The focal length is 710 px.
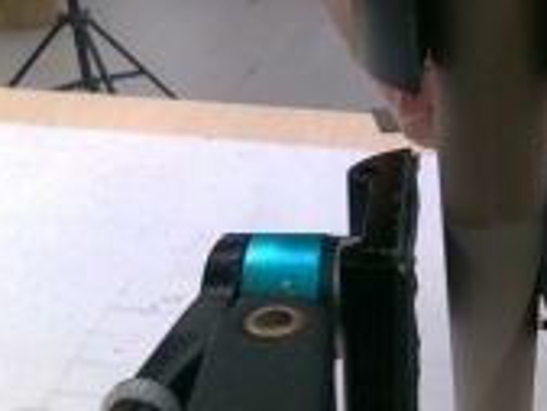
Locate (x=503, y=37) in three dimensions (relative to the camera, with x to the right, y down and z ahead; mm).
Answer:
(24, -17, 69)

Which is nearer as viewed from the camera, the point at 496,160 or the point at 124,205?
the point at 496,160

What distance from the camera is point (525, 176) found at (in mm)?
81

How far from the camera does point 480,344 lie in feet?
0.327

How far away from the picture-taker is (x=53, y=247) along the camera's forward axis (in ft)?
1.466

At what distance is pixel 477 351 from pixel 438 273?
30.9 cm

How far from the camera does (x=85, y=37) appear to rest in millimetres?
1683

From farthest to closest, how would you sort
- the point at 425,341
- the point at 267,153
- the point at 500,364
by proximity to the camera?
the point at 267,153, the point at 425,341, the point at 500,364

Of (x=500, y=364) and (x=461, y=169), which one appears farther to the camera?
(x=500, y=364)

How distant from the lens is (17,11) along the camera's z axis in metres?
2.613

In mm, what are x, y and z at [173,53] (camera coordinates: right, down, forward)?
(-318, -505, 2414)

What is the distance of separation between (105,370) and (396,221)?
0.981 feet

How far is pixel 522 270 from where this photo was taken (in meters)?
0.090

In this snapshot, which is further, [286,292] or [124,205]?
[124,205]

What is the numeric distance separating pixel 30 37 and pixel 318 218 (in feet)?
7.740

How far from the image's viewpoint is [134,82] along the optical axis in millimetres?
2079

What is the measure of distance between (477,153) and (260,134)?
1.626 ft

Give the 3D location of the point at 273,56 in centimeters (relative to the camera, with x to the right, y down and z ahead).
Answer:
(0.9, -49.9, 238.2)

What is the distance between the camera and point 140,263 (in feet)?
1.408

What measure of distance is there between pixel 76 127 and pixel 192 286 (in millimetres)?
234

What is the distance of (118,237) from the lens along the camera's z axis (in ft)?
1.482

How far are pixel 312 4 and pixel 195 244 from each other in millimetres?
2571

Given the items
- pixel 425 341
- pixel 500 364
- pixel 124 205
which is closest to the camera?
pixel 500 364
